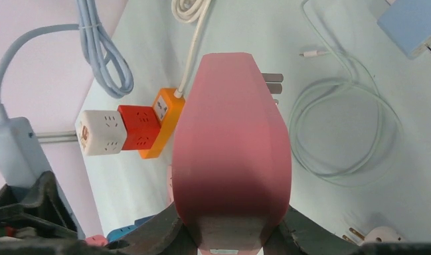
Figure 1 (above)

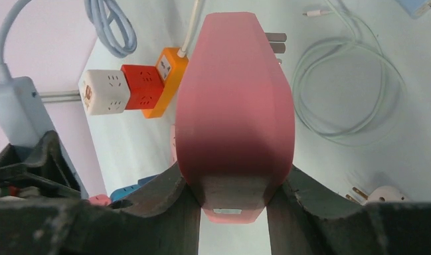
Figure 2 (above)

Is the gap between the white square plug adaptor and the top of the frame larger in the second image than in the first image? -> no
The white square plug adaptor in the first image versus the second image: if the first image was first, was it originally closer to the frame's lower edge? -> yes
